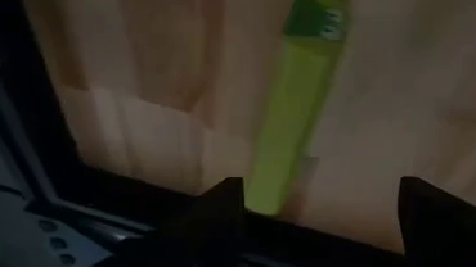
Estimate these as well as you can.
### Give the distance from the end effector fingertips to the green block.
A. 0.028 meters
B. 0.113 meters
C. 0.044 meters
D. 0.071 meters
A

